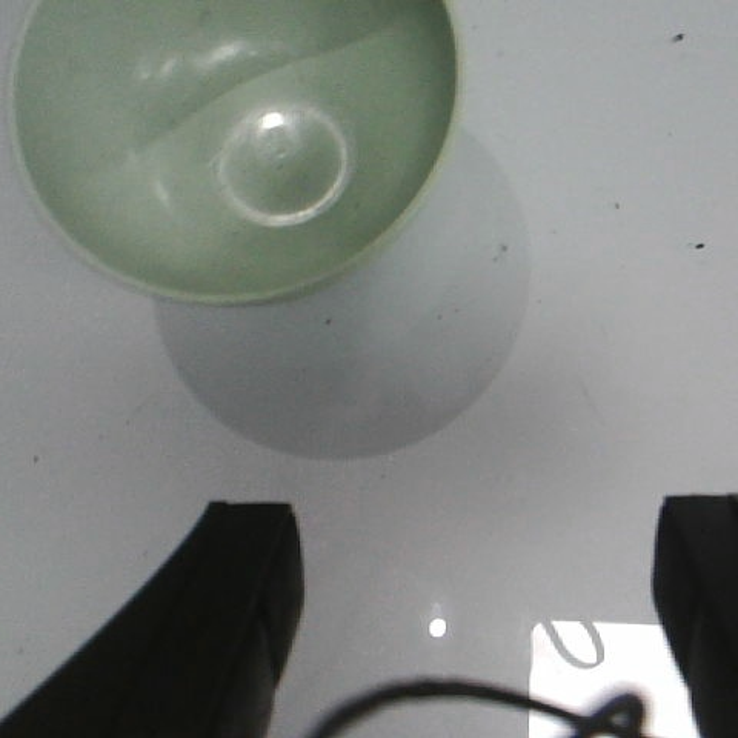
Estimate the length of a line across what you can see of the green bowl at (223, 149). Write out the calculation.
Physical span: about 12.6 cm
Edges: (19, 152), (442, 152)
Apparent span = 442 - 19 = 423 px
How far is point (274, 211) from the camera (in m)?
0.279
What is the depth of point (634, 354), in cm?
26.8
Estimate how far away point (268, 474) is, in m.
0.263
